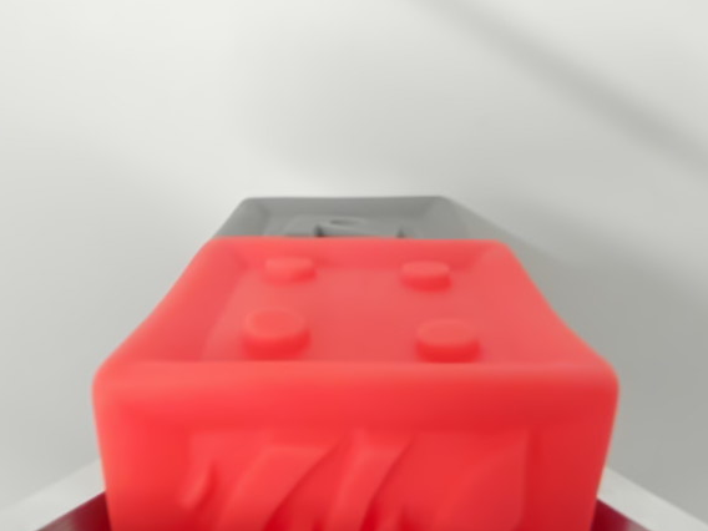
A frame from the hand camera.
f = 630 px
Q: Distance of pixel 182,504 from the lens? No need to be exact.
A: Approx. 7 cm
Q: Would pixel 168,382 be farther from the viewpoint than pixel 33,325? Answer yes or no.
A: No
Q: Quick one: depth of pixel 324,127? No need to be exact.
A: Approx. 16 cm
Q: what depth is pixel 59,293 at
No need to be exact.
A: Approx. 17 cm
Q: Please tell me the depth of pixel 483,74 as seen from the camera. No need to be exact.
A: Approx. 16 cm
